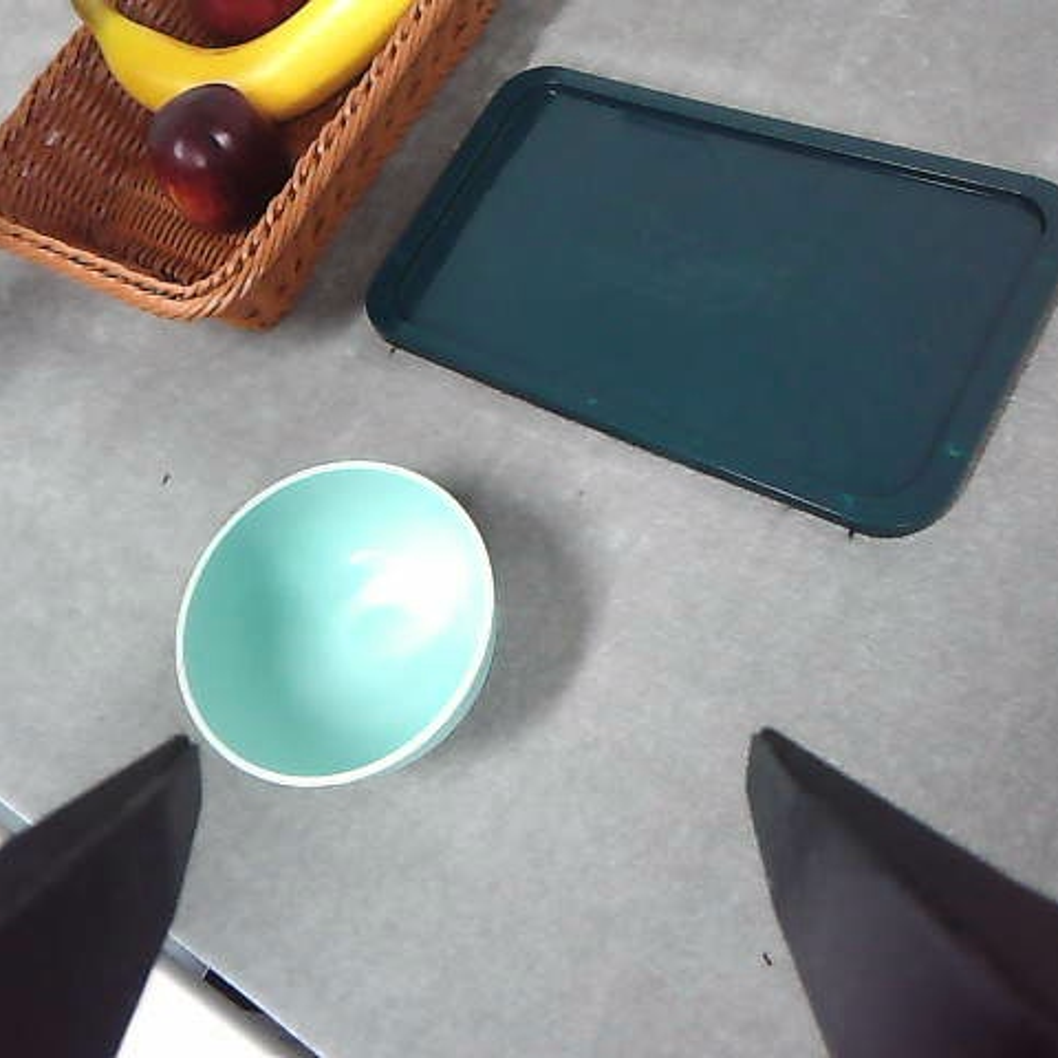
If the bowl at <336, 622> were slid sideways to the farther side edge of the photo, which edge would it reach, right or left?

right

Moving the basket at <62, 192> away from the photo's centre by pulling: which side is the puller on, right or left?

left

